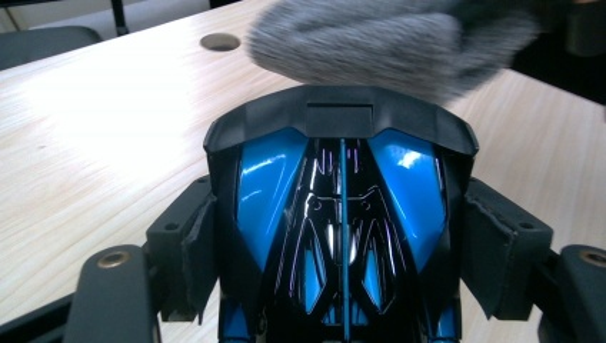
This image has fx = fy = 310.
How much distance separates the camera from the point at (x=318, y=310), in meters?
0.070 m
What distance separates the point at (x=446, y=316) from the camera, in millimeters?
69 mm
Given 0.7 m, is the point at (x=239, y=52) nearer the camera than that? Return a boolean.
true
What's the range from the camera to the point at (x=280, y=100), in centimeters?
7.7 cm
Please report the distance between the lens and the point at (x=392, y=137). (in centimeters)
7.5 cm
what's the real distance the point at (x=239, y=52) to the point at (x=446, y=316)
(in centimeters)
37.2 cm
